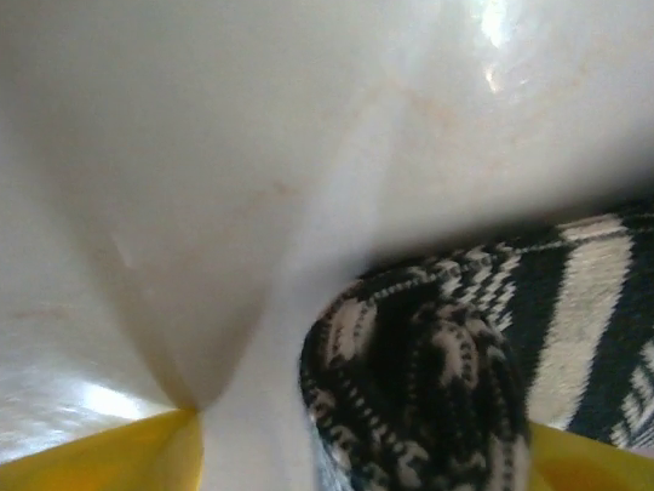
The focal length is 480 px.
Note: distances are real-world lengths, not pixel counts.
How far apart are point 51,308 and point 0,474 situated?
0.025 metres

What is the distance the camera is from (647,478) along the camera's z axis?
6.4cm

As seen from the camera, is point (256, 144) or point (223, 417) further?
point (223, 417)

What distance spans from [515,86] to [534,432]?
54mm

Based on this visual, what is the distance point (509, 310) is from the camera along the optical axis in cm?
8.5

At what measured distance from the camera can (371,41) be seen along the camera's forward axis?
0.053 m

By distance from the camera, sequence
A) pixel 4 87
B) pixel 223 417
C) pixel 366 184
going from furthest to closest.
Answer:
pixel 223 417 → pixel 366 184 → pixel 4 87

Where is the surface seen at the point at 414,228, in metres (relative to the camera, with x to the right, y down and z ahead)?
(0.014, -0.003, 0.075)

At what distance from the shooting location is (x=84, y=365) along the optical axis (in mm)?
72

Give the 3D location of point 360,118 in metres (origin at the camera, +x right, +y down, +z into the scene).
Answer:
(0.004, -0.016, 0.059)

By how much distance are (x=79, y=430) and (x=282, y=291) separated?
4.6cm

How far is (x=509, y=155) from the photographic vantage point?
0.234 feet

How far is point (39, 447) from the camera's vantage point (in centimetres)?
8.2

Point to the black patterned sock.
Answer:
(432, 399)

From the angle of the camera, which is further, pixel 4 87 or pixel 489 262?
pixel 489 262

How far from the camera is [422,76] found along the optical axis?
5.8cm

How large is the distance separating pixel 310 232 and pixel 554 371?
66 millimetres

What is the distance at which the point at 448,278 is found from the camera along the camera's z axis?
77 millimetres
